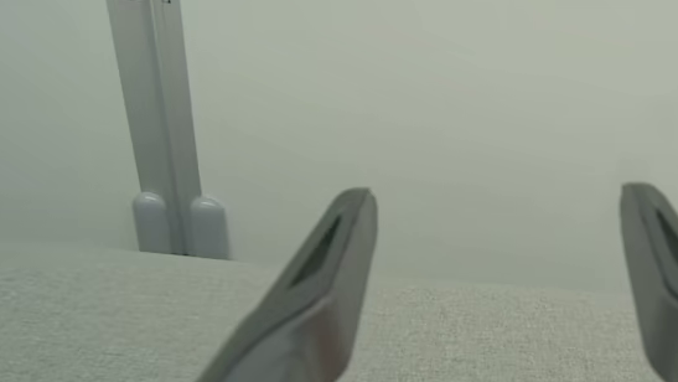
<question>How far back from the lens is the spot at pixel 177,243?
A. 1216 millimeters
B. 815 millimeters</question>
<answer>B. 815 millimeters</answer>
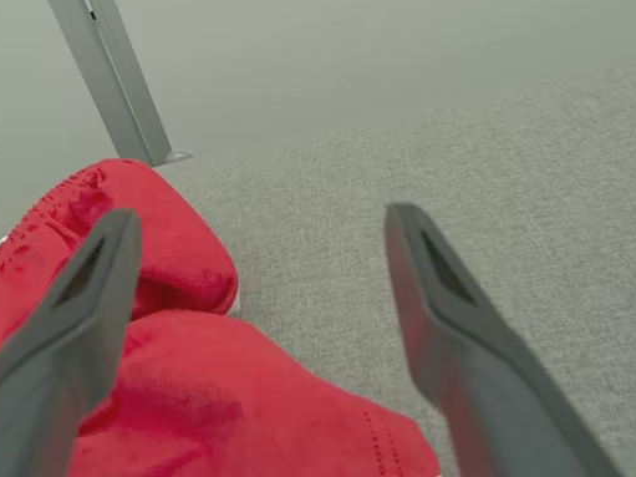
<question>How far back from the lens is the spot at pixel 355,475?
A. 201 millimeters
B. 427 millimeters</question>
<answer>A. 201 millimeters</answer>
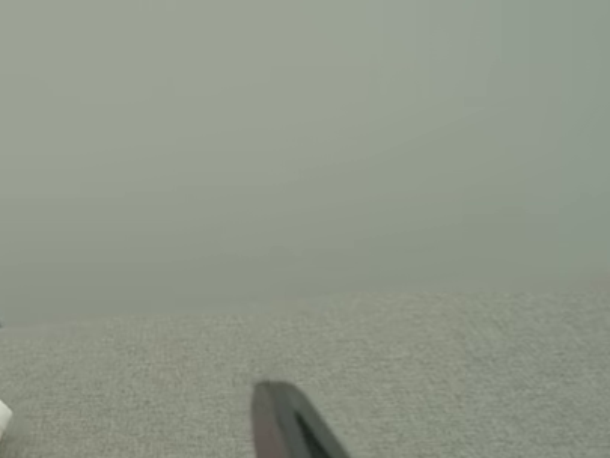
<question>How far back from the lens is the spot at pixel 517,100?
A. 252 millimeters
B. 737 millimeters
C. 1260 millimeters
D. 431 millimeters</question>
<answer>B. 737 millimeters</answer>
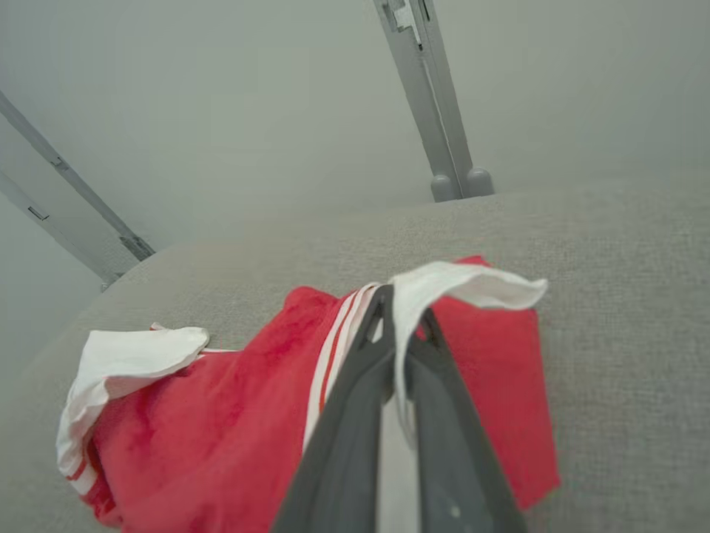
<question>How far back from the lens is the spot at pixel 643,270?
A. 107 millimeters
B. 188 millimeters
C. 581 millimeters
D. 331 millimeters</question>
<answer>B. 188 millimeters</answer>
